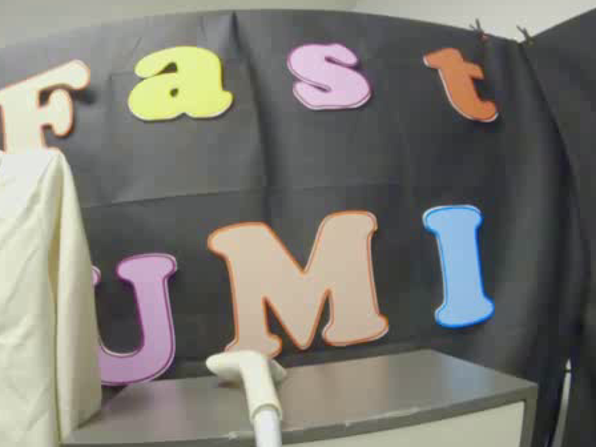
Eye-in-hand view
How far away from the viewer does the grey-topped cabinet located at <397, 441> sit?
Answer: roughly 15.0 in
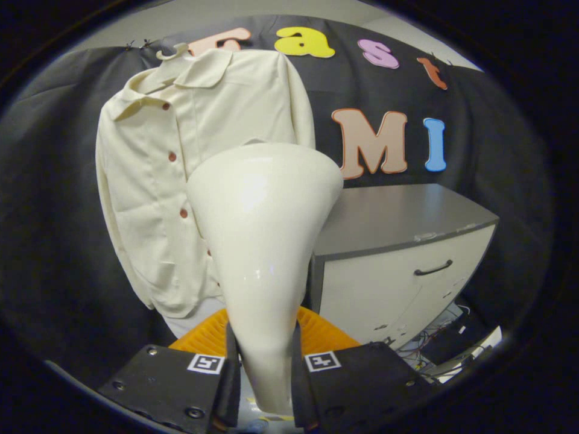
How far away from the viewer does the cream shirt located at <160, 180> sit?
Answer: roughly 10.5 in
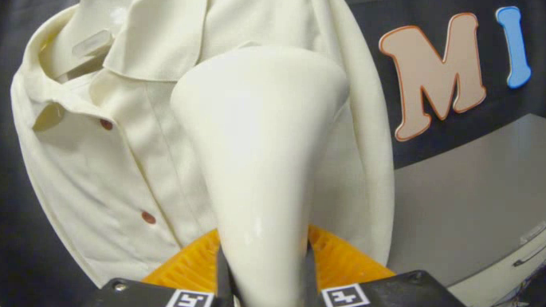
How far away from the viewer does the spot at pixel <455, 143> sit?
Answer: roughly 25.6 in
